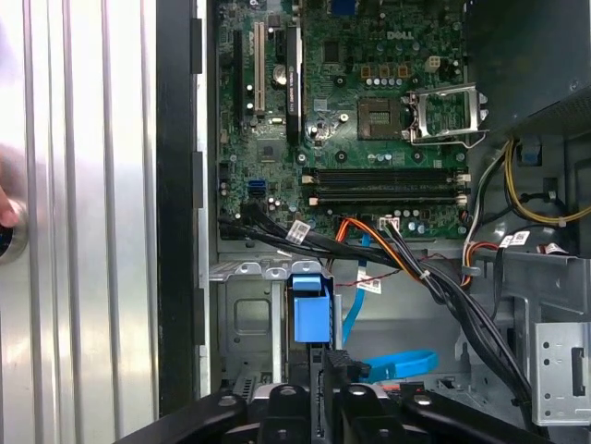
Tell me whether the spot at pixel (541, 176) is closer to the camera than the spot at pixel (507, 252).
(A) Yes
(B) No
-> B
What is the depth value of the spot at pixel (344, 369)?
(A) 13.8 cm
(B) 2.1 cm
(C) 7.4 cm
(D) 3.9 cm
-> A
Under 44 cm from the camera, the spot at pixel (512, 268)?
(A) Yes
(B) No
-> A
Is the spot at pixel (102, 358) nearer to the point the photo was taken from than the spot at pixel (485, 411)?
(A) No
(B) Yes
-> A
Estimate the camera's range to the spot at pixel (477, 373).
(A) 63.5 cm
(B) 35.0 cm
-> B
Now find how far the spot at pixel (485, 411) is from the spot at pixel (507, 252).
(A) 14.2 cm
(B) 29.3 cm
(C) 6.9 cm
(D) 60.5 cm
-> A
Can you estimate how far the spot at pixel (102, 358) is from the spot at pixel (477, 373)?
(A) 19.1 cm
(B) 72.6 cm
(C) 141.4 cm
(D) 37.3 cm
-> D
